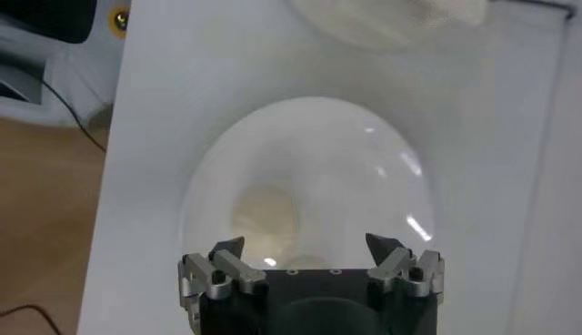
The point at <476, 257> or the point at <408, 293>: which one is nearer the camera?
Answer: point at <408, 293>
What's the camera depth reading for the point at <455, 309> in millimeters? Number only.
Answer: 433
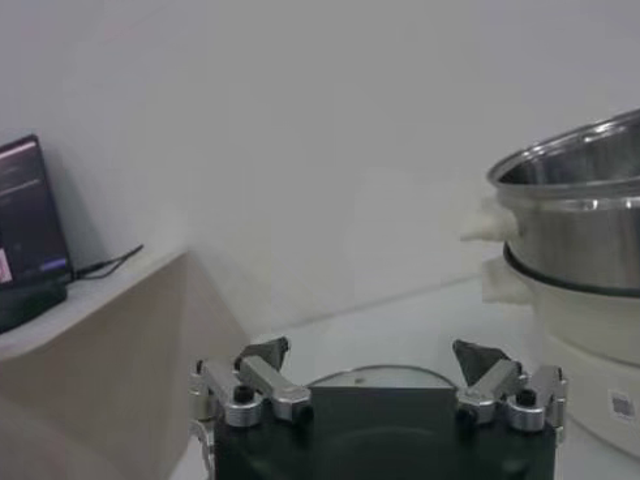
The point at <180, 235> or the point at <527, 68>: which one is nearer the camera?
Answer: point at <527, 68>
What's the camera depth reading for the point at <267, 26> in millimeters? Number only.
Answer: 665
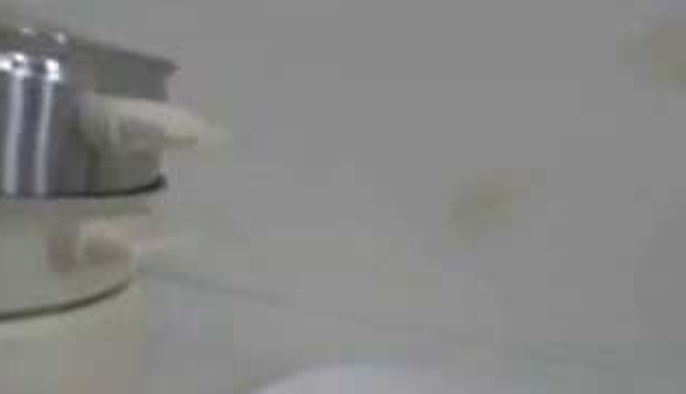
The point at <301, 79> or the point at <210, 371>: which one is nearer the camera?
Answer: point at <210, 371>
What's the camera depth reading for the point at <484, 153> in millimeters? Number only.
Answer: 718
